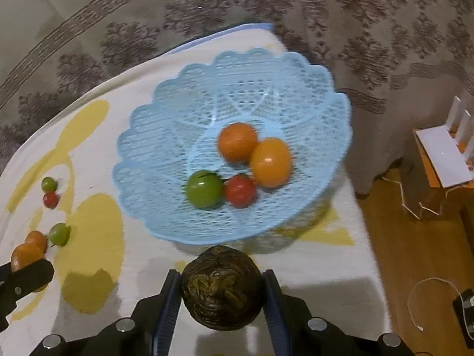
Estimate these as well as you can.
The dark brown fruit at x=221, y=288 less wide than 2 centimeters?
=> No
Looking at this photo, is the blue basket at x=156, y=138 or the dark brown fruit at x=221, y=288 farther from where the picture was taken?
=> blue basket
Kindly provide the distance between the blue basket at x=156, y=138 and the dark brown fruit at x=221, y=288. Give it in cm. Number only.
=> 20.6
